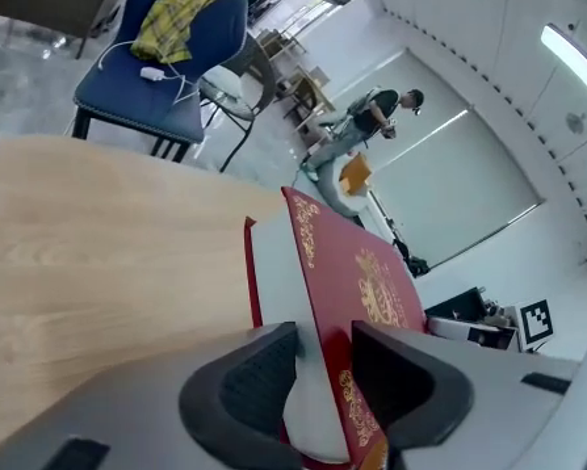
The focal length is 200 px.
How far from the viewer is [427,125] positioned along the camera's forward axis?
2351mm

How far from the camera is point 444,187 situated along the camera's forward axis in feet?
7.431

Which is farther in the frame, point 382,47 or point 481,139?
point 382,47

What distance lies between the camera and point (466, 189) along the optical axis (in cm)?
208.2

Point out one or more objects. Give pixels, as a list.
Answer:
- book (353, 280)

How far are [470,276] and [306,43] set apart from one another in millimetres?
5466

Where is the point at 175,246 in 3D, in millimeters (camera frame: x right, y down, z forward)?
(-199, 20, 317)

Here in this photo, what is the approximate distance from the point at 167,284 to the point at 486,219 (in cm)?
321.2

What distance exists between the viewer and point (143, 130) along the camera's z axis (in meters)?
0.420

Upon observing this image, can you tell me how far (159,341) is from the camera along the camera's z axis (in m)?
0.227

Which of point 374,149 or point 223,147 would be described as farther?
point 374,149

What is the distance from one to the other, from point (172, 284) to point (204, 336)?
9.2cm

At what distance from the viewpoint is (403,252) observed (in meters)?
2.499

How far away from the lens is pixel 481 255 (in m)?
1.860

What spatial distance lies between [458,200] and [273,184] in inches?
97.50

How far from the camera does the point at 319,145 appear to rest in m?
2.752

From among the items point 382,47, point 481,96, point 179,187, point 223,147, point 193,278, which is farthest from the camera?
point 382,47

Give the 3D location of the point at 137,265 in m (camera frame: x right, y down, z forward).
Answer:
(-0.227, 0.046, 0.255)
